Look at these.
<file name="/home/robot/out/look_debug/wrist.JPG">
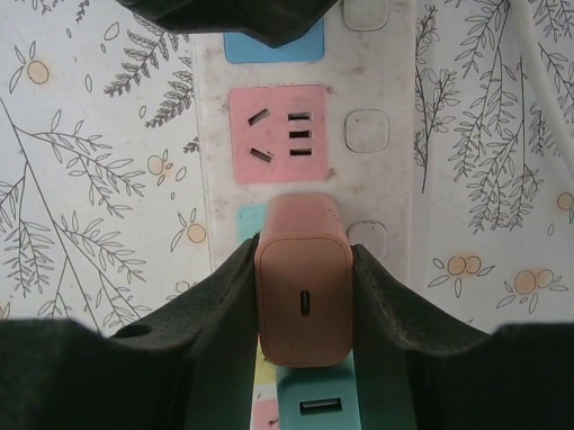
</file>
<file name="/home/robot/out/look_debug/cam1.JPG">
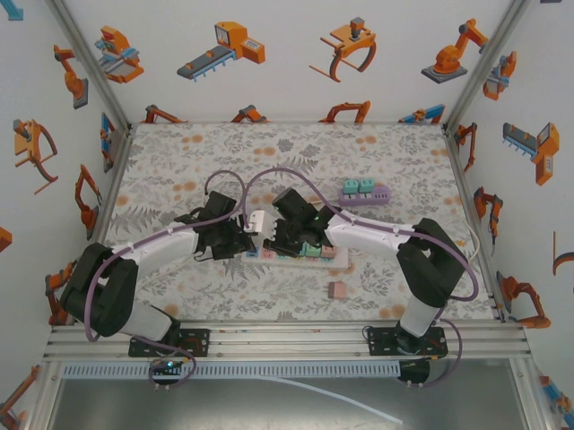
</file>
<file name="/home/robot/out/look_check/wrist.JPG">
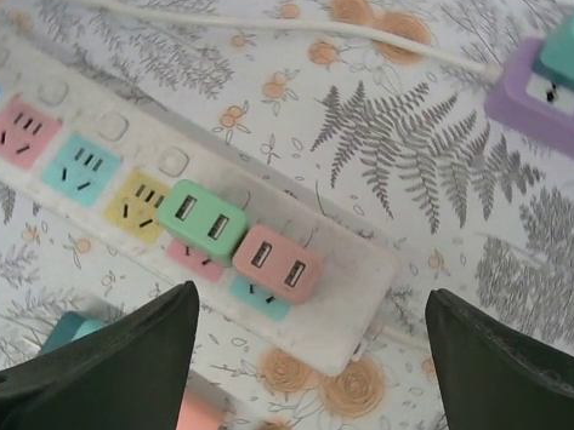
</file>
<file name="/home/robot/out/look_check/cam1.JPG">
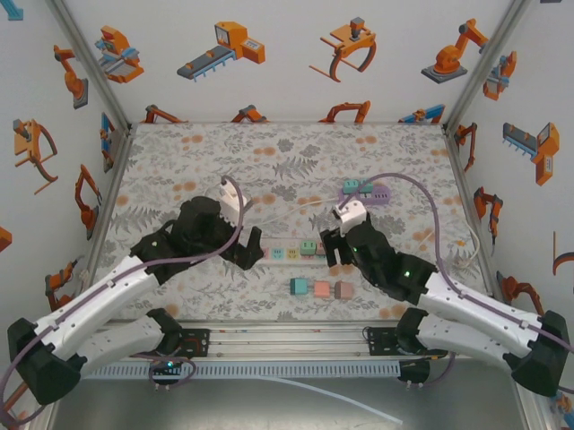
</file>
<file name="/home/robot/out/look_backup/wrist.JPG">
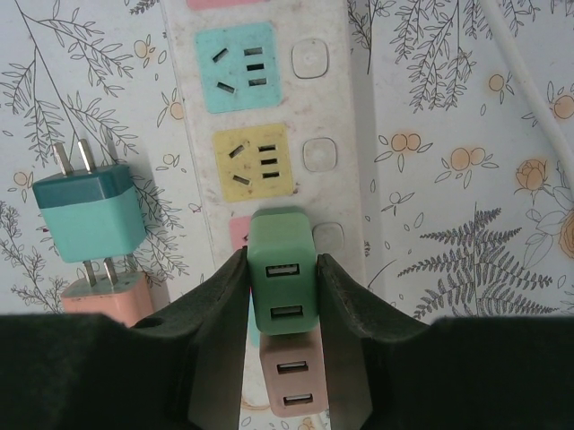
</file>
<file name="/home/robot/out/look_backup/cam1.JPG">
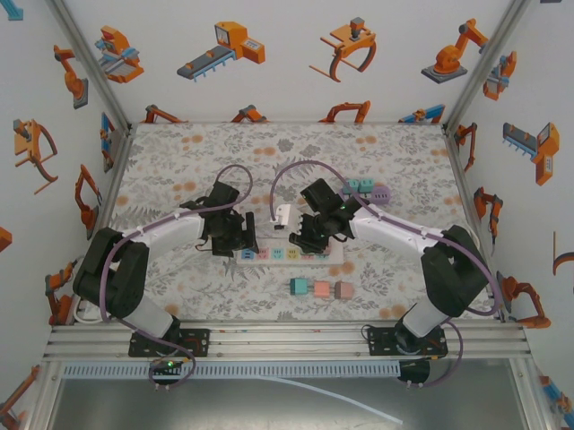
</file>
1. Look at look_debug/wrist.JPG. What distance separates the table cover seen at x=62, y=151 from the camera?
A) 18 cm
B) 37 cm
A)
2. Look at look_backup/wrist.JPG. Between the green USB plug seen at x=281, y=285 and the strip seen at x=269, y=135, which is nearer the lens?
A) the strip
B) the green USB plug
B)
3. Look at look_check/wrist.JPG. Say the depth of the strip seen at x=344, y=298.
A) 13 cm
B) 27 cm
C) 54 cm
B)
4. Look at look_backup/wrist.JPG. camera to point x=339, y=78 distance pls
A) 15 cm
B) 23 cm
A)
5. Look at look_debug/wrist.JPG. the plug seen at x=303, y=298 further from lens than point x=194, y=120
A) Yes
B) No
B)
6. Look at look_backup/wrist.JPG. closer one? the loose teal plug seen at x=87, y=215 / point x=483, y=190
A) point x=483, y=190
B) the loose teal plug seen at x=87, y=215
B)
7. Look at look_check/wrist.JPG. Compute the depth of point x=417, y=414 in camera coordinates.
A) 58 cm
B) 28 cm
B)
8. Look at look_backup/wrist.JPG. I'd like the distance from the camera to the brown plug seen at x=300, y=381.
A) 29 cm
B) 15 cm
B)
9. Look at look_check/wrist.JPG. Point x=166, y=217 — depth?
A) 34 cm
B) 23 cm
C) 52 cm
B)
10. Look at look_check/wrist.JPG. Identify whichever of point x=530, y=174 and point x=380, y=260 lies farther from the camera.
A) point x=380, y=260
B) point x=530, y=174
B)
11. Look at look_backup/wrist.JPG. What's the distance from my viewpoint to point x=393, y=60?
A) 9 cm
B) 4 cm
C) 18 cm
C)
